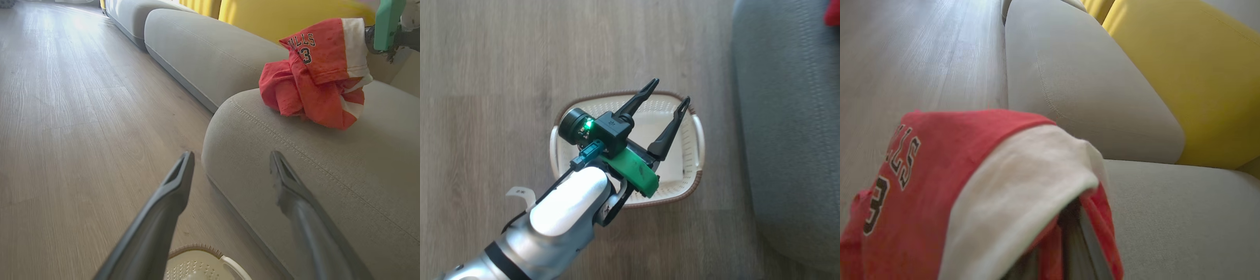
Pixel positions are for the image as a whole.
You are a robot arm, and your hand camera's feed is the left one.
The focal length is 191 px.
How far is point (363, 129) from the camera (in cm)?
39.9
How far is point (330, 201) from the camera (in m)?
0.305
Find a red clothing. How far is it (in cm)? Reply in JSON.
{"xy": [319, 78], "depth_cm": 33.1}
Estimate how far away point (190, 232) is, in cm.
51.4
